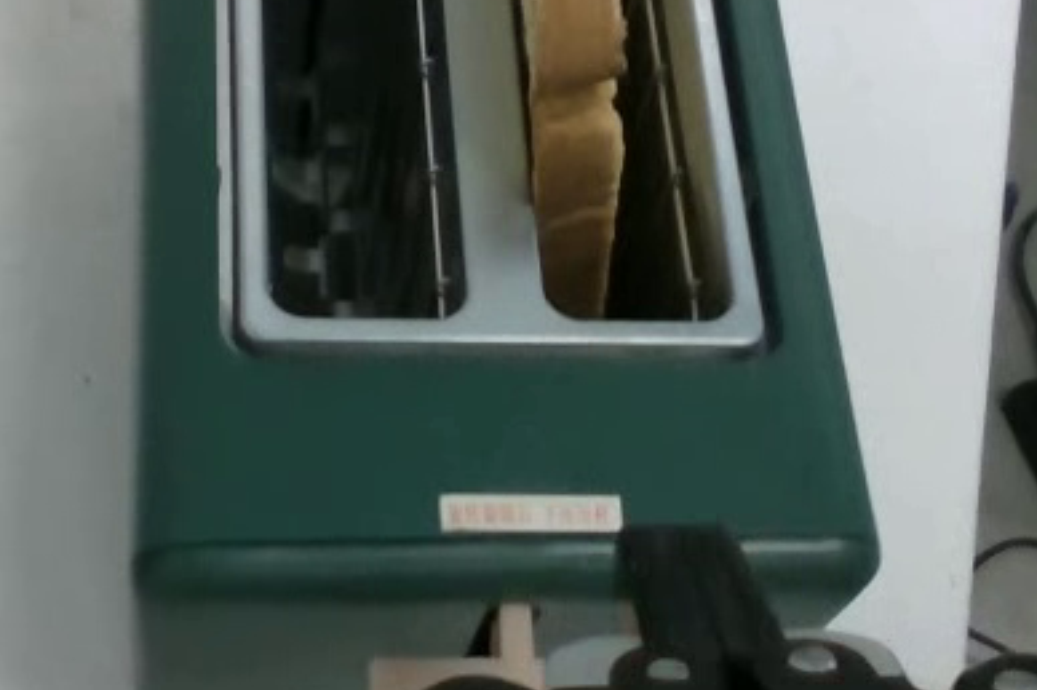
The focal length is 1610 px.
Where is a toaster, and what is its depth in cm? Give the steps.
Location: (391, 447)
Opposite edges: (142, 283), (827, 283)
Size in the image = 827 - 142 = 685 px
Physical size ≈ 12.1 cm
Distance = focal length * physical size / size in the image = 1610 * 12.1 / 685 = 28.4 cm
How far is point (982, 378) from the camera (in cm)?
47.4
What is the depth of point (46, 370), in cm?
43.6
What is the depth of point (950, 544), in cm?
44.9
